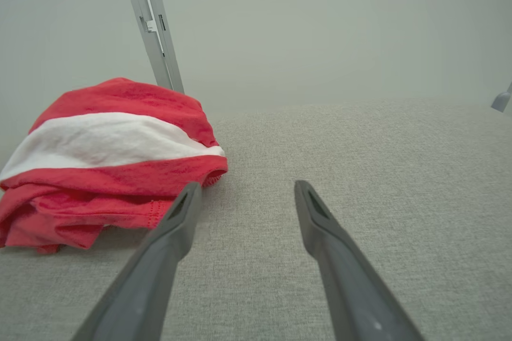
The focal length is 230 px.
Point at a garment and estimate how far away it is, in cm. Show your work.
Position in the image: (106, 161)
Opposite edges: (4, 193), (211, 128)
Apparent size = √((211 - 4)² + (193 - 128)²) = 217 px
True size ≈ 16.6 cm
Depth = focal length · true size / apparent size = 230 · 16.6 / 217 = 17.6 cm
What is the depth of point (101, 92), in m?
0.179
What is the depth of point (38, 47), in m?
0.618
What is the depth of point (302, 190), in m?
0.097
